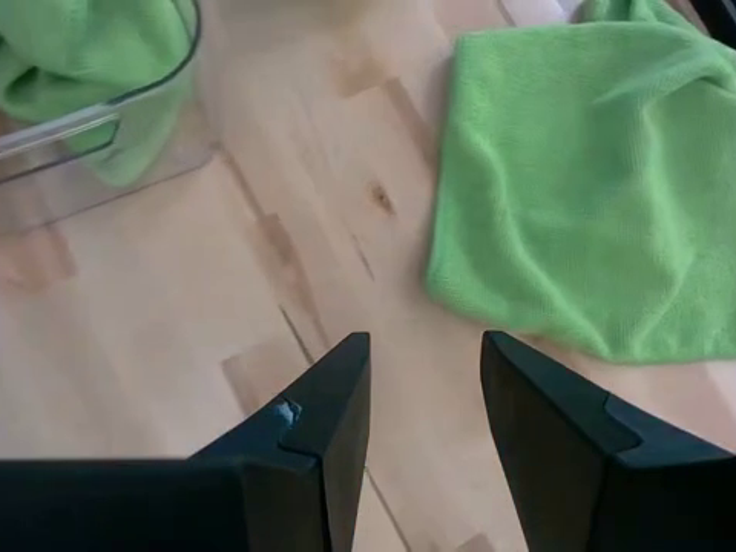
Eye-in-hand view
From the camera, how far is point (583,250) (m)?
0.297
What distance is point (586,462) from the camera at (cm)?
6.3
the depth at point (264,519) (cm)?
3.7
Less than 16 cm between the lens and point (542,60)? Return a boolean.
False
